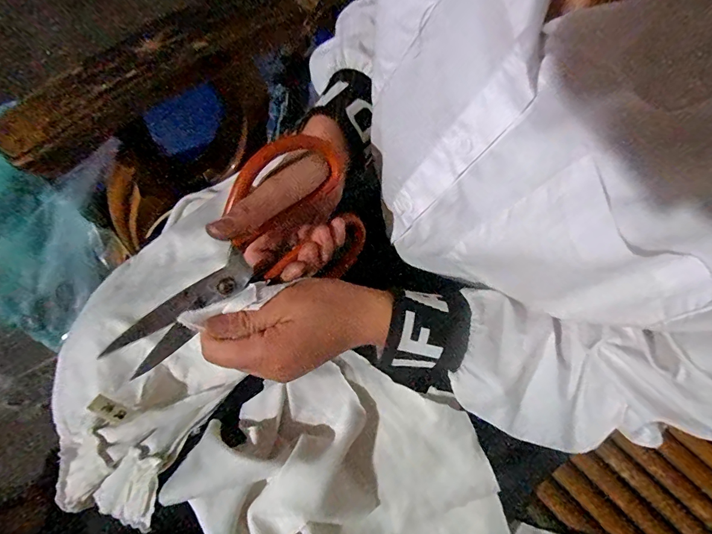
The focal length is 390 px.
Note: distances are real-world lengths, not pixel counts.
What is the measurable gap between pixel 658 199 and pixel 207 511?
1.190 ft

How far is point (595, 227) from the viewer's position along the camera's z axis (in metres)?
0.190

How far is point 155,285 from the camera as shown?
1.377ft

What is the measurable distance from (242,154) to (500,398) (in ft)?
1.590

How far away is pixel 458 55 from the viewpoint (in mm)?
232

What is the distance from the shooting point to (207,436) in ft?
1.070

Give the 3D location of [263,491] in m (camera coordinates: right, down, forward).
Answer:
(-0.076, 0.184, 0.320)

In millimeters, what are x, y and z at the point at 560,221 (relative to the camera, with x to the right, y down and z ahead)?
(108, -24, 206)

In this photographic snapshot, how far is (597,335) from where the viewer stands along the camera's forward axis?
0.252 meters

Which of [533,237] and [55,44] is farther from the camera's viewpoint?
[55,44]

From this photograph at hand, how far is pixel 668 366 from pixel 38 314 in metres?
0.831

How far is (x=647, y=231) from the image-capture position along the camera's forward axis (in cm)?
16.9

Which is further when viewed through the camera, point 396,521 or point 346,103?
point 396,521

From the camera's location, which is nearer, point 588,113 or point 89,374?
point 588,113

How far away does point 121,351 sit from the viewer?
38.0cm

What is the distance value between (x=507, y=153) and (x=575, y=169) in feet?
0.152

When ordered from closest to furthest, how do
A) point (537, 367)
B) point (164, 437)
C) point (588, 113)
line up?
point (588, 113) → point (537, 367) → point (164, 437)

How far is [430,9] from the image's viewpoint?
223 millimetres

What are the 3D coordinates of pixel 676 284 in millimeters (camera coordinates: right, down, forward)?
(153, 8, 187)

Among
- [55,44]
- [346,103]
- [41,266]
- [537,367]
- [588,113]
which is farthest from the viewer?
[41,266]

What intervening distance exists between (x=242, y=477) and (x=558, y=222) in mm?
288

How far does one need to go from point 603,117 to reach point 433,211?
136 millimetres

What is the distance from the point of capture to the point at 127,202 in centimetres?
52.9
